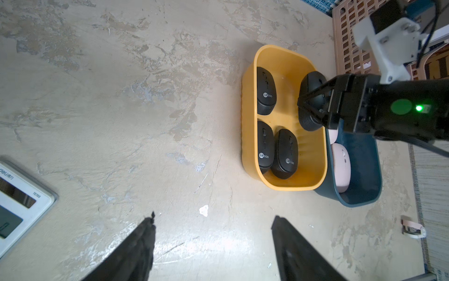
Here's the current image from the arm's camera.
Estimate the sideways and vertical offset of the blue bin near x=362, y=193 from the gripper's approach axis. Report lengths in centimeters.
32.2 centimeters right, 17.6 centimeters down
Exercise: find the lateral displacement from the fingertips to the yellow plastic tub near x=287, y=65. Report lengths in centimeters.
15.1 centimeters right
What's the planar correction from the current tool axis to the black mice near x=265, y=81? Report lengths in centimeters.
9.6 centimeters right, 3.8 centimeters up
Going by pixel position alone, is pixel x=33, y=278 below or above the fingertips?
below
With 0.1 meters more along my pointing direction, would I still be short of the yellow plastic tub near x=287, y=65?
yes
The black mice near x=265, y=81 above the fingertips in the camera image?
yes
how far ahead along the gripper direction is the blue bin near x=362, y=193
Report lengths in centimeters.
around 19.5 centimeters
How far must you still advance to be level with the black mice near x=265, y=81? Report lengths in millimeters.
around 267 millimeters
